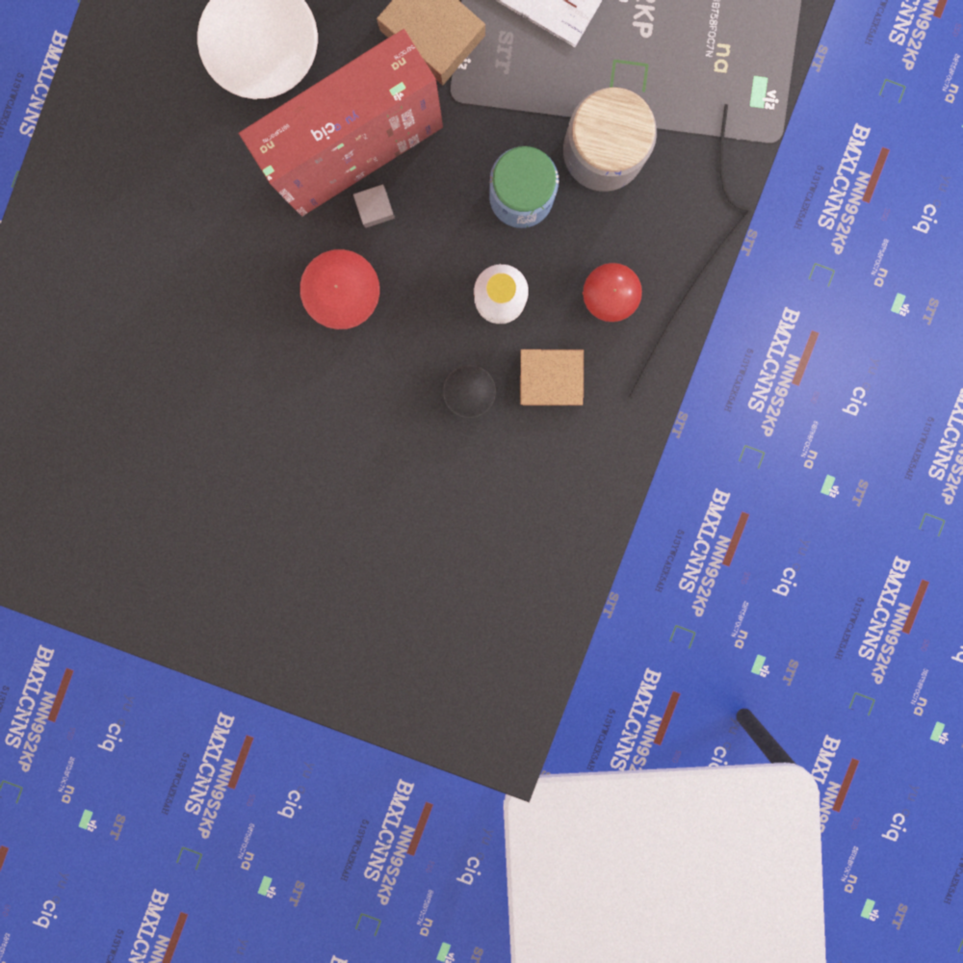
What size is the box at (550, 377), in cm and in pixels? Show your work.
Physical size ≈ 6.6 cm
Opposite edges: (520, 377), (582, 377)
Size in pixels = 582 - 520 = 62 px
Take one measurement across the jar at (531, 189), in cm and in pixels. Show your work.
Physical size ≈ 6.6 cm
Opposite edges: (490, 179), (555, 195)
Size in pixels = √((555 - 490)² + (195 - 179)²) = 67 px
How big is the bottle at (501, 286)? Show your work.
Physical size ≈ 5.9 cm
Opposite edges: (501, 265), (501, 323)
Size in pixels = 323 - 265 = 58 px
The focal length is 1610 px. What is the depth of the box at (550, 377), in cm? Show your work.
Distance from the camera = focal length · physical size / size in pixels = 1610 · 6.6 / 62 = 171.4 cm
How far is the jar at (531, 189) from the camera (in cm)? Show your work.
Distance from the camera = focal length · physical size / size in pixels = 1610 · 6.6 / 67 = 158.6 cm
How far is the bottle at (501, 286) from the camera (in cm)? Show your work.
Distance from the camera = focal length · physical size / size in pixels = 1610 · 5.9 / 58 = 163.8 cm
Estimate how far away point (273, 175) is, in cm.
148.6
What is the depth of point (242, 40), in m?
1.735
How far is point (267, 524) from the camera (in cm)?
176.4
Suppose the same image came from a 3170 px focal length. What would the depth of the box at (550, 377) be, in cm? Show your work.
Distance from the camera = focal length · physical size / size in pixels = 3170 · 6.6 / 62 = 337.5 cm
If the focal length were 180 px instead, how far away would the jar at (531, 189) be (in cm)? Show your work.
Distance from the camera = focal length · physical size / size in pixels = 180 · 6.6 / 67 = 17.7 cm
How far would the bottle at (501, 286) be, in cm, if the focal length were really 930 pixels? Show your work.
Distance from the camera = focal length · physical size / size in pixels = 930 · 5.9 / 58 = 94.6 cm
